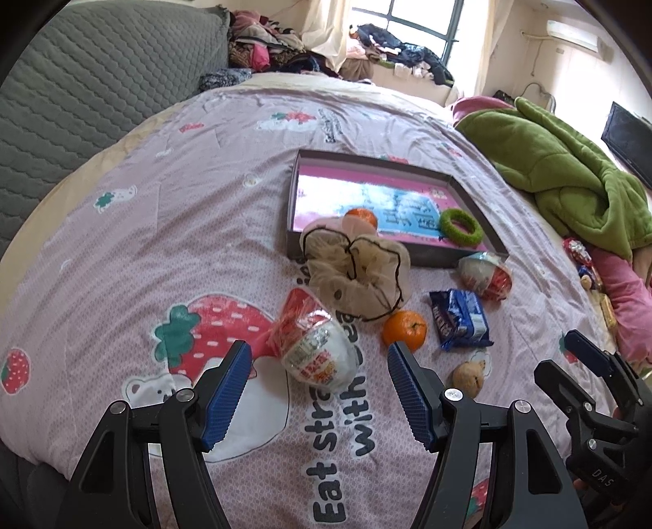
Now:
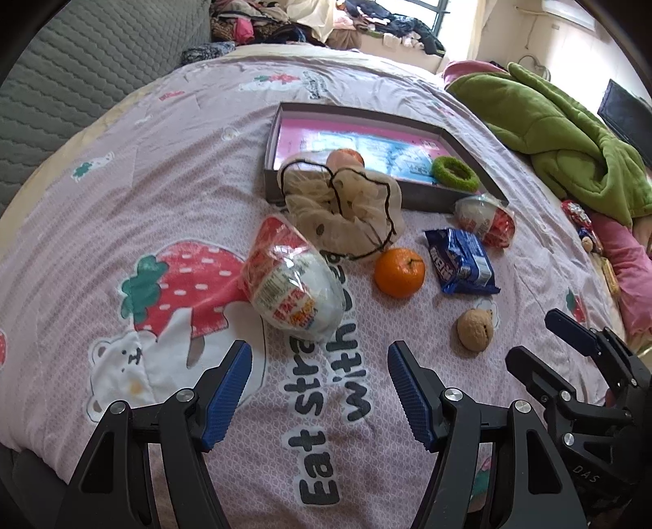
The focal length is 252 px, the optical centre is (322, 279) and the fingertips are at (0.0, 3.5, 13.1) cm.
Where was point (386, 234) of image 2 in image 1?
[394, 300]
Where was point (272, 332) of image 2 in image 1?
[294, 382]
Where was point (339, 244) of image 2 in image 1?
[354, 307]
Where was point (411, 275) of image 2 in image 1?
[414, 336]
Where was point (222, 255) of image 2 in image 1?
[250, 311]
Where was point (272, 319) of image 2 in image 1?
[297, 375]
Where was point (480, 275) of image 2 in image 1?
[475, 332]
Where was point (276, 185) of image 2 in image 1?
[298, 247]
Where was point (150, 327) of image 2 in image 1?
[184, 372]
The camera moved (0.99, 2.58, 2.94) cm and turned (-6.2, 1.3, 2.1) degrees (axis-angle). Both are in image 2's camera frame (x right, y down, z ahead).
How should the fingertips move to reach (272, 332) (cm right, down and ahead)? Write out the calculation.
Match in image 1: (294, 382)
Lens distortion: small
Corrected for the turn = (294, 382) rotated by (6.2, -1.3, -2.1) degrees = (293, 353)
Disparity in x = 293 - 272 = 21 px
Pixels from centre = 293 - 322 = -29 px
Depth = (focal length * move right - pixels from centre * move ahead) / disparity = (252 * 0.99 - (-29) * 2.94) / 21 = (249.48 - (-85.26)) / 21 = 334.74 / 21 = 15.9 cm
Right of the camera: about -3.2 cm
Down from the camera: about 3.5 cm
Offset = (right, down, depth) - fingertips = (-3.2, 3.5, 15.9) - (0.0, 3.5, 13.1) = (-3.2, 0.0, 2.8) cm
Would the fingertips close on that exact spot? no
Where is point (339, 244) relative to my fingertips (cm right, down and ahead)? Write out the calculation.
Match in image 1: (354, 307)
Lens distortion: small
Corrected for the turn = (354, 307) rotated by (6.2, -1.3, -2.1) degrees = (349, 279)
Disparity in y = 279 - 244 = 35 px
Pixels from centre = 279 - 279 = 0 px
Depth = (focal length * move down - pixels from centre * move ahead) / disparity = (252 * 2.58 - 0 * 2.94) / 35 = (650.16 - 0) / 35 = 650.16 / 35 = 18.6 cm
Right of the camera = (x - centre x) * depth / focal length = (339 - 322) * 18.6 / 252 = 1.3 cm
Down from the camera = (y - centre y) * depth / focal length = (244 - 279) * 18.6 / 252 = -2.6 cm
Offset = (right, down, depth) - fingertips = (1.3, -2.6, 18.6) - (0.0, 3.5, 13.1) = (1.3, -6.1, 5.5) cm
Would the fingertips close on that exact spot? no
